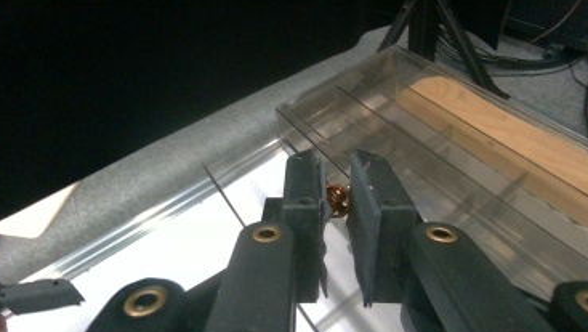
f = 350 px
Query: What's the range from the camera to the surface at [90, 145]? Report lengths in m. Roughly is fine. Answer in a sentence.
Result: That's 1.08 meters.
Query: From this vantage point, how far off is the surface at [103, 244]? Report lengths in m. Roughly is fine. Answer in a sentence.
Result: It's roughly 1.17 meters from the lens.
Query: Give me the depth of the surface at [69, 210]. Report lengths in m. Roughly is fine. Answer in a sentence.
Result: Its depth is about 1.30 meters.
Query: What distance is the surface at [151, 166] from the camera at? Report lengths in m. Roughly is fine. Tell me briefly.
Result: Depth: 1.39 meters.
